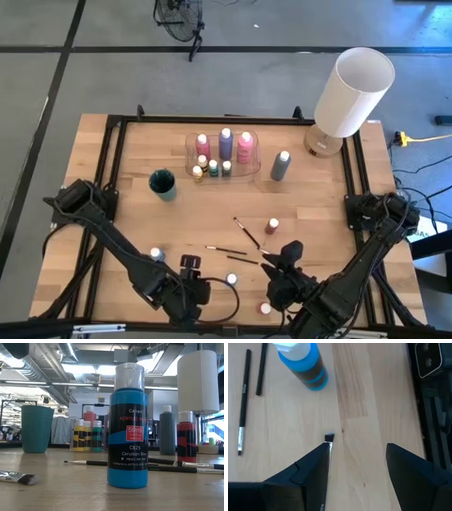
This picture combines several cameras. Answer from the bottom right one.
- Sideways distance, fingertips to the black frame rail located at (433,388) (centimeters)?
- Right 9.8 cm
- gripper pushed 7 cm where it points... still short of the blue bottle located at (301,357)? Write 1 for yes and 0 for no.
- 0
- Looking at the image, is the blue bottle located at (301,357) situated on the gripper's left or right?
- Left
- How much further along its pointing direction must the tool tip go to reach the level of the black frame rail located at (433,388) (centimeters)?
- Roughly 10.2 cm
